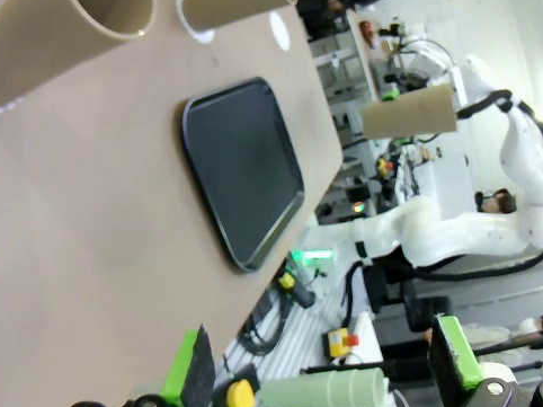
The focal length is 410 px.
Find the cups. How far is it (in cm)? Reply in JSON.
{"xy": [56, 16], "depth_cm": 18.9}
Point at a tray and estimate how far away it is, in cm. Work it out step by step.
Location: (243, 168)
Edge pixels: (218, 91), (272, 248)
Span in the image = √((272 - 218)² + (248 - 91)²) = 166 px
Real span ≈ 26.3 cm
Distance = focal length · real span / span in the image = 410 · 26.3 / 166 = 65.0 cm
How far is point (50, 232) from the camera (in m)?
0.313
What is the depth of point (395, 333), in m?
3.330
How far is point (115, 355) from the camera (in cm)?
34.6
